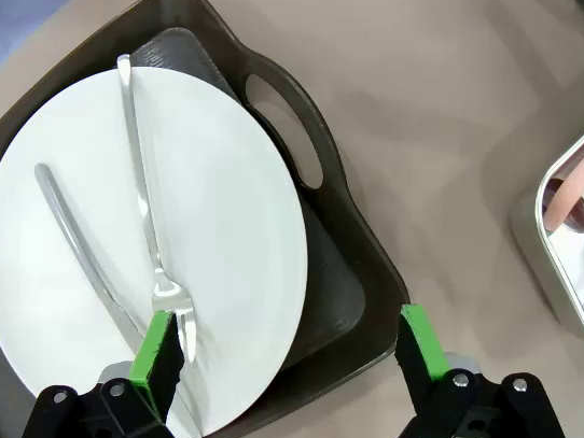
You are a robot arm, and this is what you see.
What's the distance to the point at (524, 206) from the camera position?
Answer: 0.202 metres.
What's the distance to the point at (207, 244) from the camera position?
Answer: 0.230 metres.
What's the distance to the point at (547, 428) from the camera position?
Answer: 0.073 metres.
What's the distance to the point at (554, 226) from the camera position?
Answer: 0.188 metres.
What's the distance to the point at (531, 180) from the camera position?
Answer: 0.230 metres.
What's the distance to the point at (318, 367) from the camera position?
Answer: 0.222 metres.
